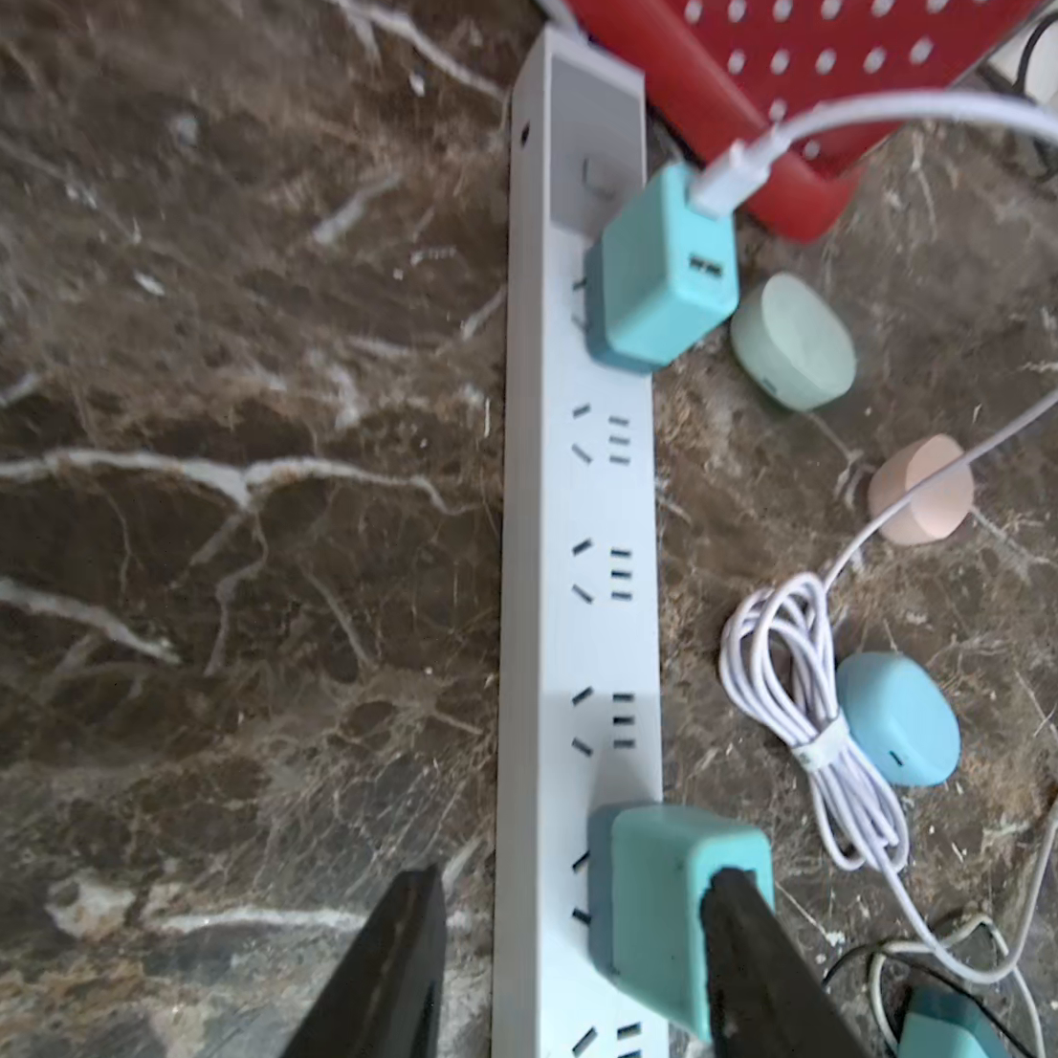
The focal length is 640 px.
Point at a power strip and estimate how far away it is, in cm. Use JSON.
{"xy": [579, 1046], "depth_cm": 17.2}
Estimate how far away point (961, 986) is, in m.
0.291
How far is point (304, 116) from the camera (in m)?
0.212
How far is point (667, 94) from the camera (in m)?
0.268
